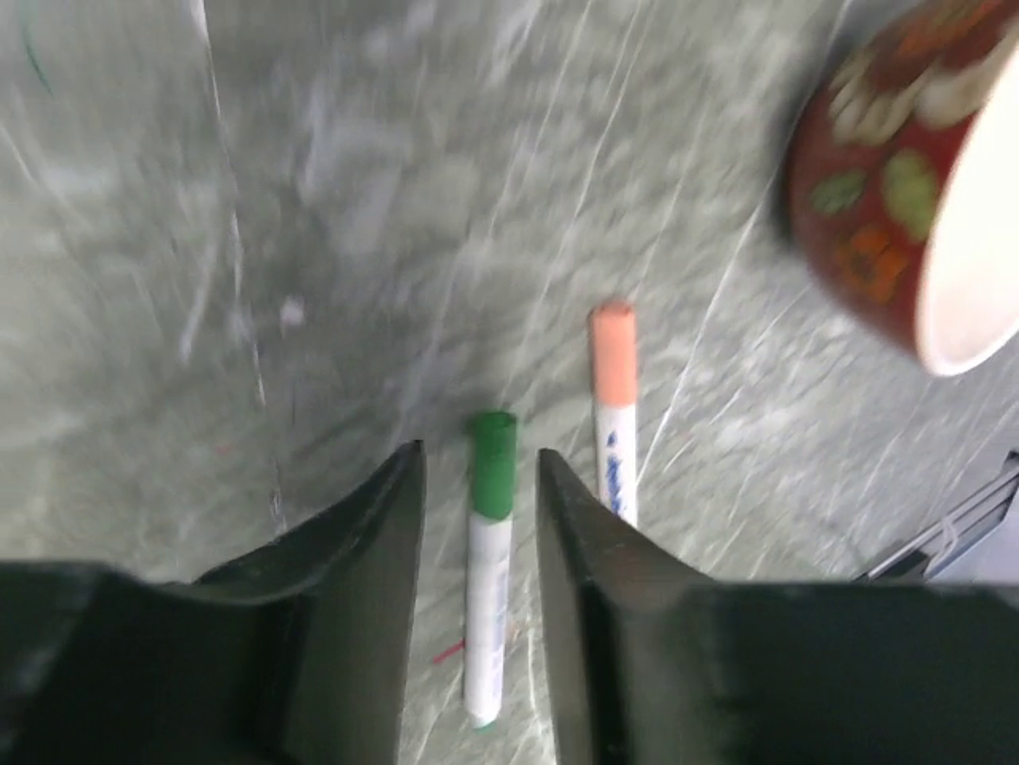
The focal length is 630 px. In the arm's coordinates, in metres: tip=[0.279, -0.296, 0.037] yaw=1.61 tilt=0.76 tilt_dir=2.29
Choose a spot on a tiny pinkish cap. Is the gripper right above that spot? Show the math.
Tiny pinkish cap: at (613, 322)
Where the gripper would land: (436, 424)
Gap right in the picture: about 0.053 m
Gap up in the picture: about 0.020 m
Picture right, in the arm's axes = (cos(yaw), sin(yaw)) = (cos(1.61), sin(1.61)) = (-0.039, 0.999)
Picture up, in the arm's axes = (-sin(yaw), cos(yaw)) = (-0.999, -0.039)
Move = gap right * picture right + gap up * picture up = 0.053 * (-0.039, 0.999) + 0.020 * (-0.999, -0.039) = (-0.022, 0.052) m
New position = tip + move = (0.279, -0.296) + (-0.022, 0.052) = (0.257, -0.244) m
Distance to move = sqrt((-0.022)^2 + 0.052^2) = 0.056 m
Lined up (within 0.02 m)? 0.056 >= 0.02, so no
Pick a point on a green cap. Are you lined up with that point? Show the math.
Green cap: at (494, 429)
Where the gripper would land: (436, 424)
Gap right in the picture: about 0.014 m
Gap up in the picture: about -0.004 m
Picture right, in the arm's axes = (cos(yaw), sin(yaw)) = (cos(1.61), sin(1.61)) = (-0.039, 0.999)
Picture up, in the arm's axes = (-sin(yaw), cos(yaw)) = (-0.999, -0.039)
Move = gap right * picture right + gap up * picture up = 0.014 * (-0.039, 0.999) + (-0.004) * (-0.999, -0.039) = (0.003, 0.014) m
New position = tip + move = (0.279, -0.296) + (0.003, 0.014) = (0.282, -0.282) m
Distance to move = sqrt(0.003^2 + 0.014^2) = 0.014 m
Lined up (within 0.02 m)? 0.014 < 0.02, so yes
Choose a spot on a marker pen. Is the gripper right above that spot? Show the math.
Marker pen: at (494, 482)
Where the gripper would land: (436, 424)
Gap right in the picture: about 0.014 m
Gap up in the picture: about -0.021 m
Picture right, in the arm's axes = (cos(yaw), sin(yaw)) = (cos(1.61), sin(1.61)) = (-0.039, 0.999)
Picture up, in the arm's axes = (-sin(yaw), cos(yaw)) = (-0.999, -0.039)
Move = gap right * picture right + gap up * picture up = 0.014 * (-0.039, 0.999) + (-0.021) * (-0.999, -0.039) = (0.020, 0.015) m
New position = tip + move = (0.279, -0.296) + (0.020, 0.015) = (0.299, -0.281) m
Distance to move = sqrt(0.020^2 + 0.015^2) = 0.025 m
Lined up (within 0.02 m)? 0.025 >= 0.02, so no
